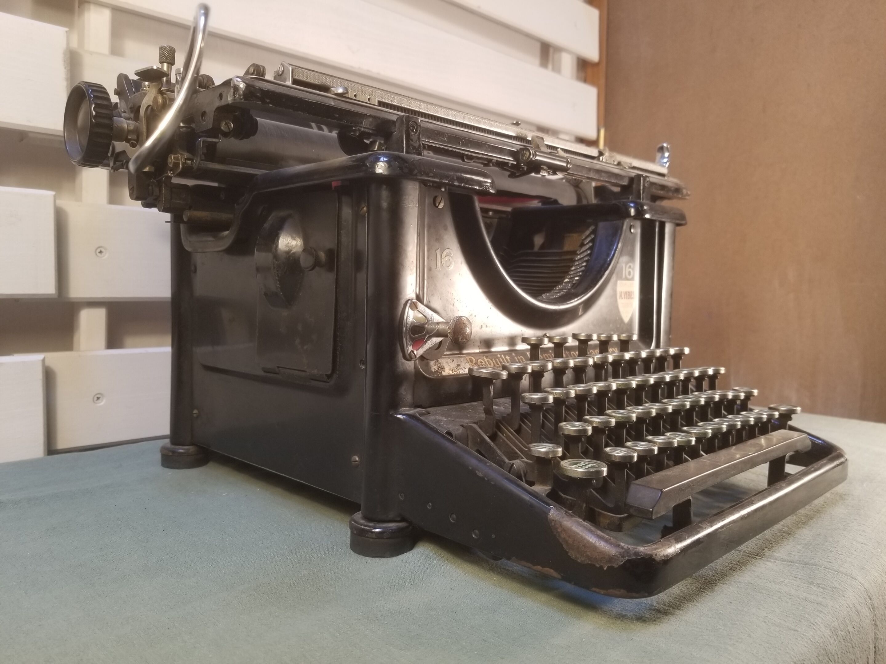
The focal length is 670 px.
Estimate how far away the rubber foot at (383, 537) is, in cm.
35.2
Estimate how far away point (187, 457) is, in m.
0.518
